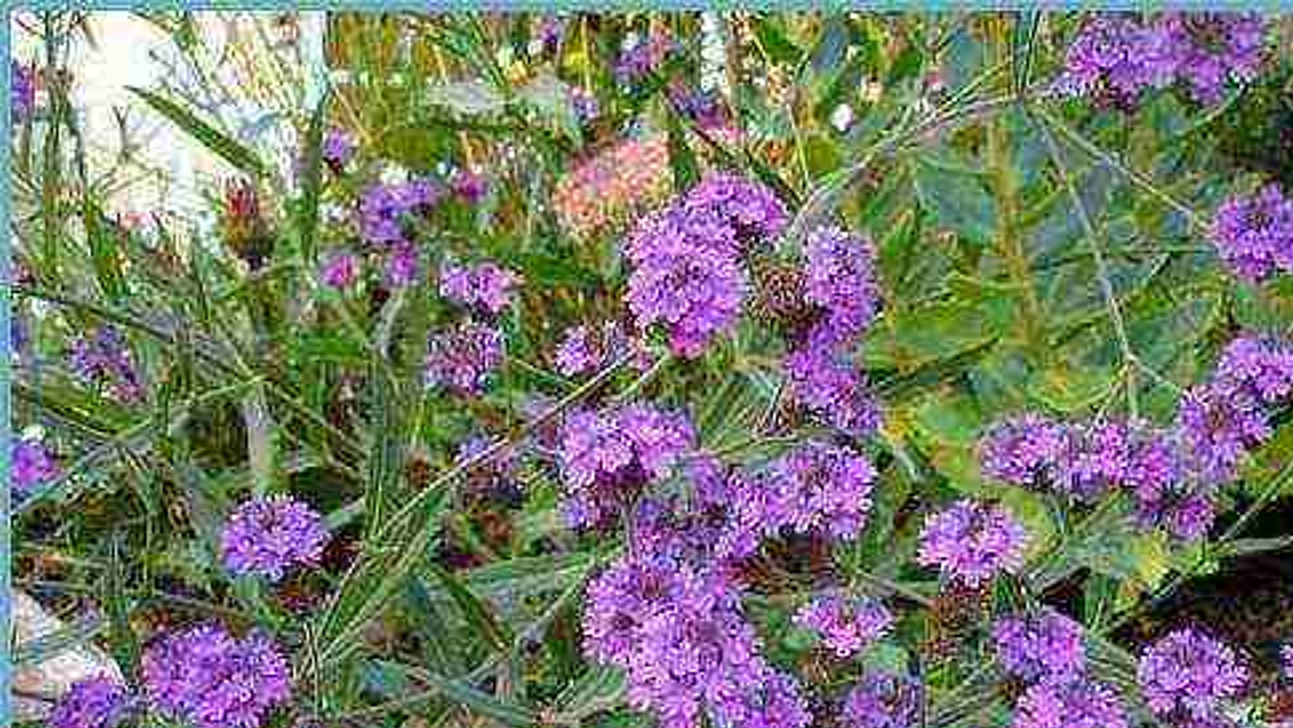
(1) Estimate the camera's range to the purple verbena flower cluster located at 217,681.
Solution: 1.617 meters
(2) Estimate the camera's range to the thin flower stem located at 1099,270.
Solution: 1.781 meters
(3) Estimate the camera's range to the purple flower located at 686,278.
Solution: 1.570 meters
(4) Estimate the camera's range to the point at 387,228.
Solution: 2.111 meters
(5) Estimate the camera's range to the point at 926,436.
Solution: 2.054 meters
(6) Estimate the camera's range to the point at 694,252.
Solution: 1.569 meters
